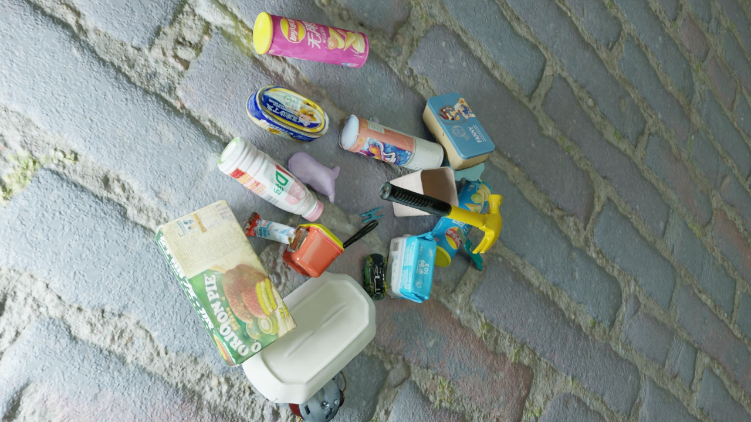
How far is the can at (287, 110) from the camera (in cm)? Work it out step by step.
Edges: (249, 96), (325, 133)
Actual size across the line of sight ≈ 15.3 cm
Size in pixels = √((325 − 249)² + (133 − 96)²) = 85 px
Focal length ≈ 540 px
Depth = focal length × actual size ÷ size in pixels = 540 × 15.3 ÷ 85 = 97.2 cm
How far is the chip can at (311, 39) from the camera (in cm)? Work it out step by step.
Edges: (253, 31), (368, 51)
Actual size across the line of sight ≈ 21.8 cm
Size in pixels = √((368 − 253)² + (51 − 31)²) = 117 px
Depth = focal length × actual size ÷ size in pixels = 540 × 21.8 ÷ 117 = 100.6 cm
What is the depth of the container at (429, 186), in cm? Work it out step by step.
Edges: (392, 204), (457, 194)
Actual size across the line of sight ≈ 13.2 cm
Size in pixels = √((457 − 392)² + (204 − 194)²) = 66 px
Depth = focal length × actual size ÷ size in pixels = 540 × 13.2 ÷ 66 = 108.0 cm
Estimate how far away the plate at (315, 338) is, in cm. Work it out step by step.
Edges: (255, 387), (361, 286)
Actual size across the line of sight ≈ 25.5 cm
Size in pixels = √((361 − 255)² + (387 − 286)²) = 146 px
Depth = focal length × actual size ÷ size in pixels = 540 × 25.5 ÷ 146 = 94.3 cm
